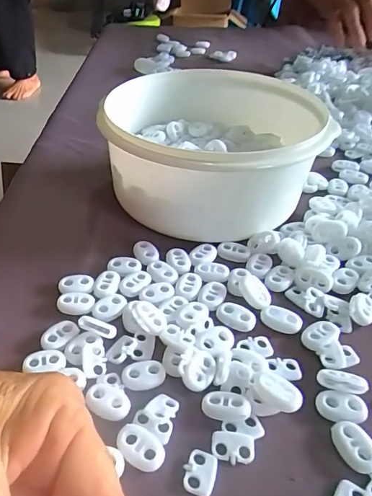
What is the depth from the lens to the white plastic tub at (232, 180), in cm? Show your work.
Opposite edges: (98, 127), (340, 127)
Real size parallel to the image plane ≈ 18.5 cm
Size in pixels = 340 − 98 = 242 px
Focal length ≈ 430 px
Depth = focal length × real size / size in pixels = 430 × 18.5 / 242 = 32.9 cm
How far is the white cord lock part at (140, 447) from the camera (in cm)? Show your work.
Opposite edges: (119, 432), (162, 463)
Real size parallel to the image plane ≈ 2.4 cm
Size in pixels = √((162 − 119)² + (463 − 432)²) = 53 px
Depth = focal length × real size / size in pixels = 430 × 2.4 / 53 = 19.5 cm
